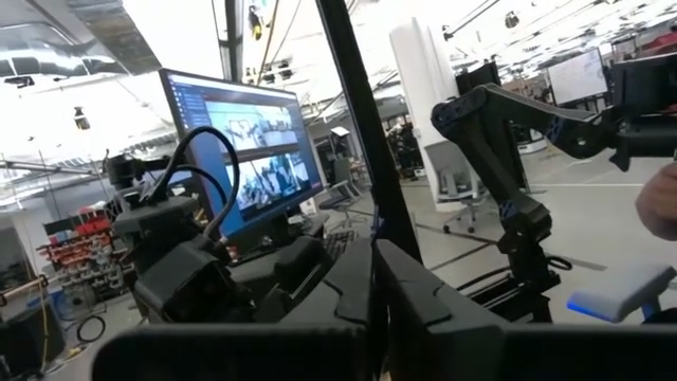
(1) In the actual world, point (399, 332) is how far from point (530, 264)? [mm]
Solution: Approx. 660 mm.
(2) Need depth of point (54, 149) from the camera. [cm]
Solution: Approx. 438.5 cm.
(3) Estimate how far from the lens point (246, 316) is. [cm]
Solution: Approx. 25.3 cm.
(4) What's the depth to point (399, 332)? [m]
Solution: Approx. 0.076 m.
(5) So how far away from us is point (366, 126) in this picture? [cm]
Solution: Approx. 53.2 cm.
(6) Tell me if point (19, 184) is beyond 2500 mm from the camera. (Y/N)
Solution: Y.
